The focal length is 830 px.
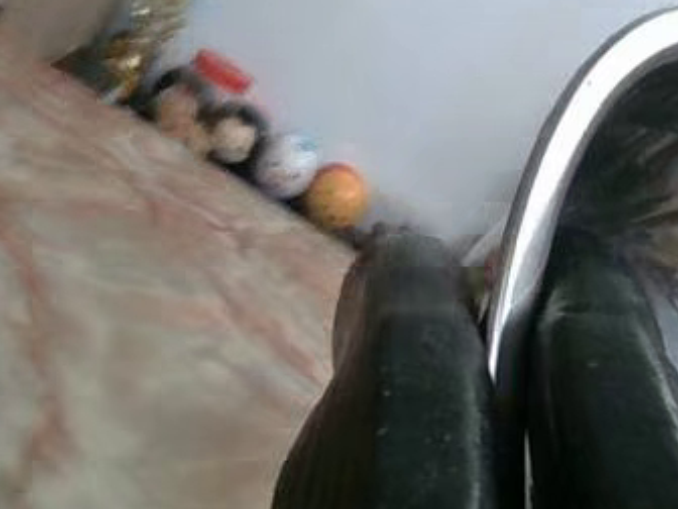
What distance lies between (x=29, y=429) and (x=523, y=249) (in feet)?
1.052

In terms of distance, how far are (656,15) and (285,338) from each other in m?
0.490

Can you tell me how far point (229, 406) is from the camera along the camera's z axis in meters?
0.463

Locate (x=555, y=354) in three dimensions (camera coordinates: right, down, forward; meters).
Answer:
(0.019, 0.009, 0.070)

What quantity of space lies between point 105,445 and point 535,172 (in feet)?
1.077

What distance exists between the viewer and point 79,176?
0.616m

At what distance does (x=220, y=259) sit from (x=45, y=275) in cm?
18.2

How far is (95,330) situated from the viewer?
453 millimetres

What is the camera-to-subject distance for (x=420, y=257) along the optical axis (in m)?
0.083

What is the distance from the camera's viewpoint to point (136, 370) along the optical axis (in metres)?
0.440

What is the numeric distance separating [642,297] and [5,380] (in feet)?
1.144

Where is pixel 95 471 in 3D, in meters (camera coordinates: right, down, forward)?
(-0.101, 0.091, 0.358)

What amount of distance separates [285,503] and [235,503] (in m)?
0.346

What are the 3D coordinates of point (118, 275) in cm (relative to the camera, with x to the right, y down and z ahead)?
(-13.4, 1.3, 51.9)

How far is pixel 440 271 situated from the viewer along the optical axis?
0.266ft

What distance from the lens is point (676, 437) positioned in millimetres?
60

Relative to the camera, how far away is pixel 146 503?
1.177 ft

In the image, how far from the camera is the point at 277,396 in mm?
504
